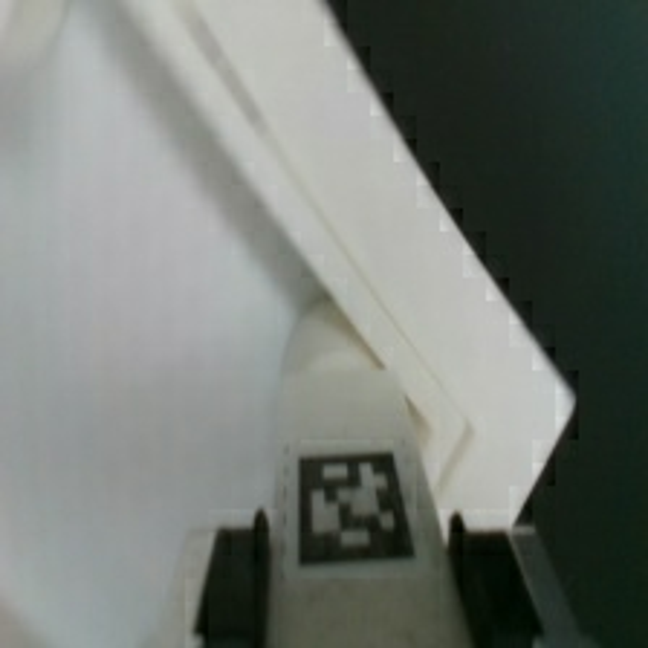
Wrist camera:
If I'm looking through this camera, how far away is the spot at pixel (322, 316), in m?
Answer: 0.138 metres
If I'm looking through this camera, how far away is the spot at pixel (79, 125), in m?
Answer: 0.134 metres
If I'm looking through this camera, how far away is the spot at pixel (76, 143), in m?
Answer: 0.135 metres
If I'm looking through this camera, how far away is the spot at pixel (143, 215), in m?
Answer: 0.139 metres
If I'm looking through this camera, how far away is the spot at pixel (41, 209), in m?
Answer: 0.138 metres
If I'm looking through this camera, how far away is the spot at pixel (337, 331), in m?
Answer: 0.129 metres
